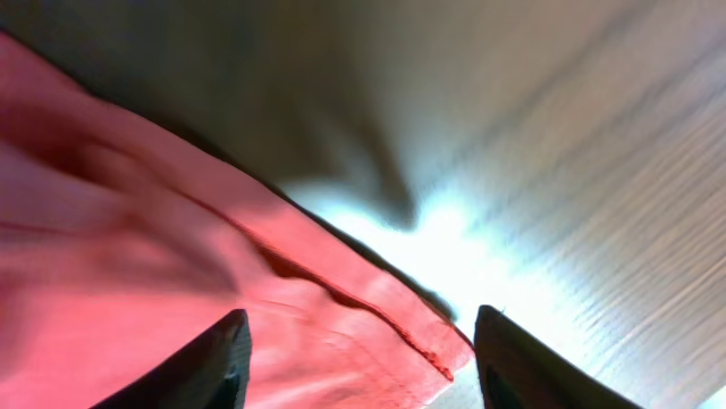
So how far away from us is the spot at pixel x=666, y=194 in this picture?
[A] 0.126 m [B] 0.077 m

A

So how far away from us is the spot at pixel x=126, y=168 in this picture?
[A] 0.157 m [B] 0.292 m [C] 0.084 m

C

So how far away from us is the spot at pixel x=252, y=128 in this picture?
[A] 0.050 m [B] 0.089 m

B

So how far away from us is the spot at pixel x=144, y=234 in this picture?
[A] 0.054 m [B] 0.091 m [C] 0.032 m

B

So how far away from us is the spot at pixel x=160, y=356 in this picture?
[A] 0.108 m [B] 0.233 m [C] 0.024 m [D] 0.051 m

A

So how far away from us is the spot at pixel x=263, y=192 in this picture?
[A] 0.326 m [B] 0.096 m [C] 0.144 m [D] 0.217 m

B

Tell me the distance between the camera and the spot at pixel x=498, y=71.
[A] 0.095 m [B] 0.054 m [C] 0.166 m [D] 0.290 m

A

